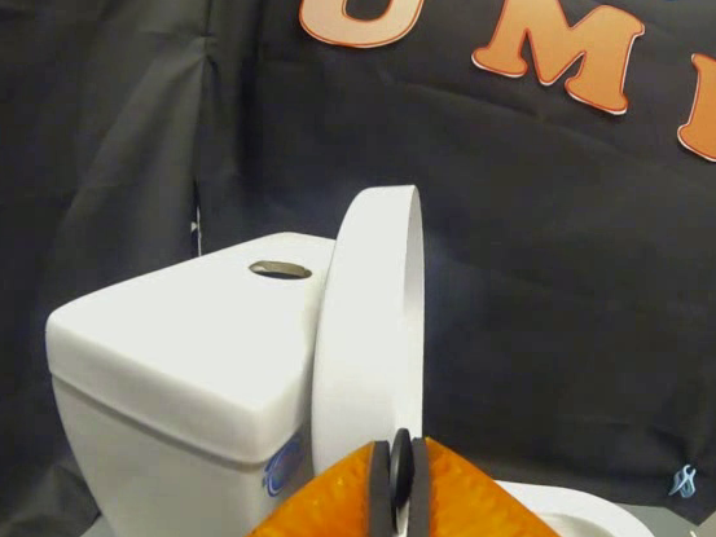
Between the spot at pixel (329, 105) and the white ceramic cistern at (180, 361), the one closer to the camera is the white ceramic cistern at (180, 361).
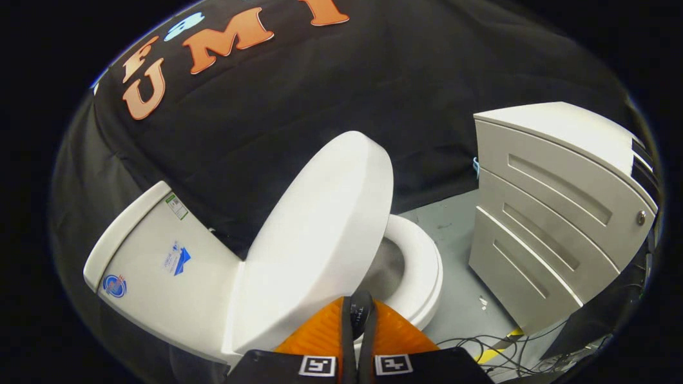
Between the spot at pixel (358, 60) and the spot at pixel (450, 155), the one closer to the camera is the spot at pixel (358, 60).
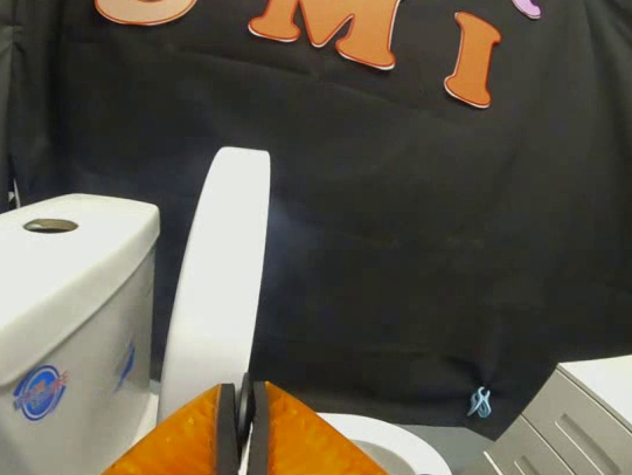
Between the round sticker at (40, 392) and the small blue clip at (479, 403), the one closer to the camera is the round sticker.
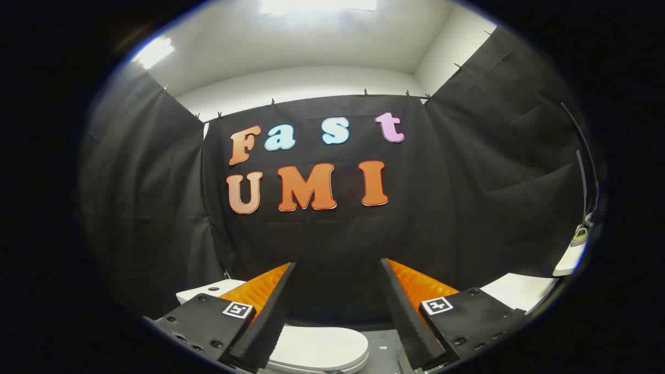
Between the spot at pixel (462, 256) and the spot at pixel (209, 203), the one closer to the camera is the spot at pixel (462, 256).
